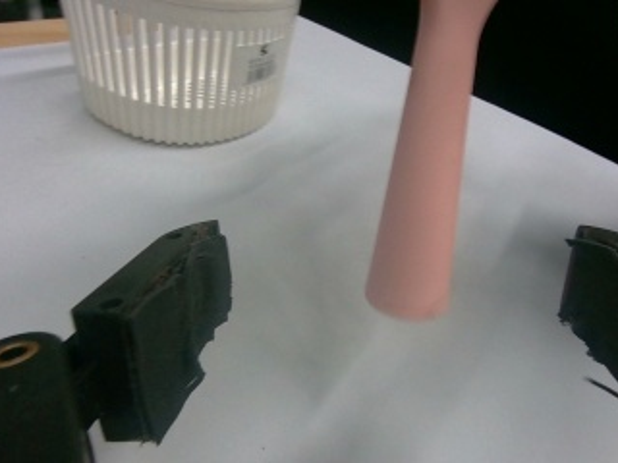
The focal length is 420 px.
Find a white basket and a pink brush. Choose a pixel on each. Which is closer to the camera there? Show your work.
White basket: pixel (180, 60), depth ≈ 24.4 cm
Pink brush: pixel (410, 272), depth ≈ 14.7 cm
Depths: 14.7 < 24.4
Closer to the camera: pink brush
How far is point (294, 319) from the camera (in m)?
0.208
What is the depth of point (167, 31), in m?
0.231
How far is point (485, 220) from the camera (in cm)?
32.6
